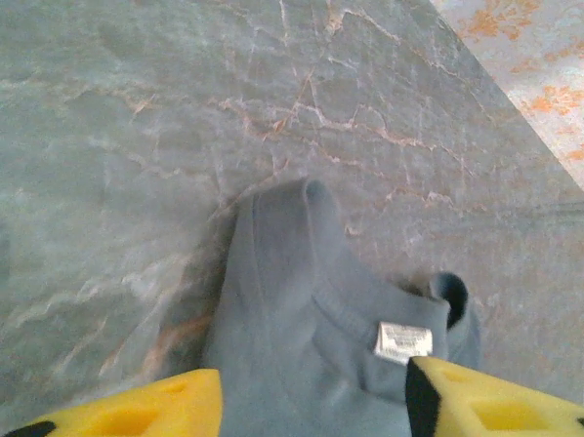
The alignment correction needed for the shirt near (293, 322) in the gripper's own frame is 0.8 cm left and 3.4 cm down.
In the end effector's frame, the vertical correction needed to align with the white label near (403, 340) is 5.7 cm down.
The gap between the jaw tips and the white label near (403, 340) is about 10.7 cm.
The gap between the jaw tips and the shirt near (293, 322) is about 7.2 cm.
